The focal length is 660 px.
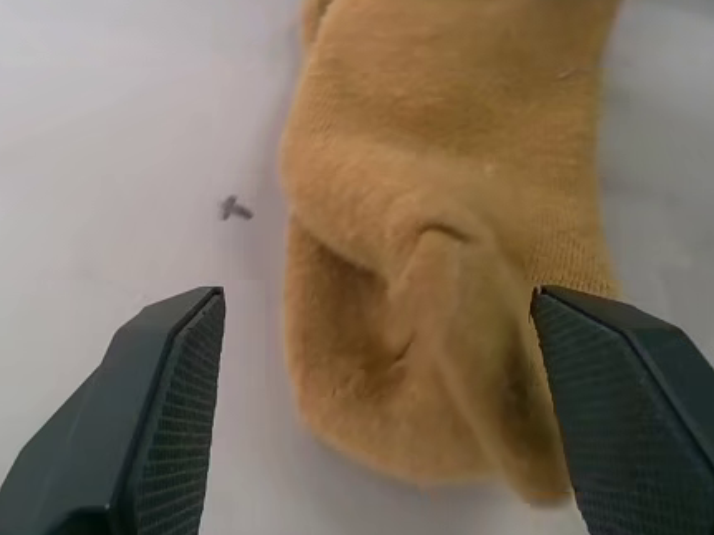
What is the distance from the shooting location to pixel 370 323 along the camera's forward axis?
0.118 meters

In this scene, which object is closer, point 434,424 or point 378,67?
point 434,424

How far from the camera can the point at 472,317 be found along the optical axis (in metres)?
0.105

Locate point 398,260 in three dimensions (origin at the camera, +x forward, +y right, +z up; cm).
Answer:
(11.6, 0.7, 0.1)

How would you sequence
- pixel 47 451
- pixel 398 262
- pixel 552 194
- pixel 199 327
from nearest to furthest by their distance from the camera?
pixel 47 451 < pixel 199 327 < pixel 398 262 < pixel 552 194

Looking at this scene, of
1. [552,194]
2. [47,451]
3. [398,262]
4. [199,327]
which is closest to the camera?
[47,451]

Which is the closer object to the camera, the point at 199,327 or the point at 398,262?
the point at 199,327

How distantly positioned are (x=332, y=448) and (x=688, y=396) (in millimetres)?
68

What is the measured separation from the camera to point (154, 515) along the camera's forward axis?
6.5 centimetres

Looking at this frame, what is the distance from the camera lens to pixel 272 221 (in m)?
0.153

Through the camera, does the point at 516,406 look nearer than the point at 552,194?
Yes

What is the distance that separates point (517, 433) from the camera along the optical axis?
0.099 meters

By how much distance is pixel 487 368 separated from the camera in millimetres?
102

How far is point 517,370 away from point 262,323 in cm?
5.4

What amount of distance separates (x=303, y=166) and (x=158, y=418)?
7.9 cm

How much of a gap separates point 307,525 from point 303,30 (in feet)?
0.456

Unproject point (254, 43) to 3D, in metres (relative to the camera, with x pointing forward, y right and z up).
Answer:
(0.189, -0.030, 0.066)

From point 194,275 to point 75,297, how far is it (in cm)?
2.6

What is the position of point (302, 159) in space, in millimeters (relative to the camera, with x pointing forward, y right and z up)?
(138, -12, 23)

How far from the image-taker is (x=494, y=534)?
0.117 metres

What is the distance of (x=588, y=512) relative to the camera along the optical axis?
0.086 metres

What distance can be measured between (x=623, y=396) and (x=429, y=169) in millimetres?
72

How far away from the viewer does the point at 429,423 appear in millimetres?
106
